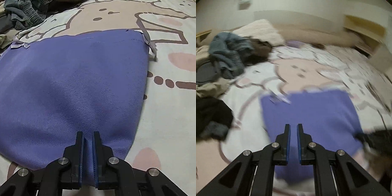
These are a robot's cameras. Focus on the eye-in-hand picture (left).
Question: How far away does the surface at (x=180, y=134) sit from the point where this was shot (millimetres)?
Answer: The camera is 102 millimetres from the surface at (x=180, y=134).

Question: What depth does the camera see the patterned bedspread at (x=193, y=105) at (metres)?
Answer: Around 0.116 metres.

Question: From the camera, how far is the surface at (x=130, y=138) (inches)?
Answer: It's 4.4 inches away.

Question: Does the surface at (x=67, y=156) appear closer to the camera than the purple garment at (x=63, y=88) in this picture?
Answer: Yes.

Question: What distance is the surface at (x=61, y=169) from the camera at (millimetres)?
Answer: Maybe 66 millimetres.

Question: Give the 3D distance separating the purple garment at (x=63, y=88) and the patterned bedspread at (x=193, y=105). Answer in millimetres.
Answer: My estimate is 142 millimetres.

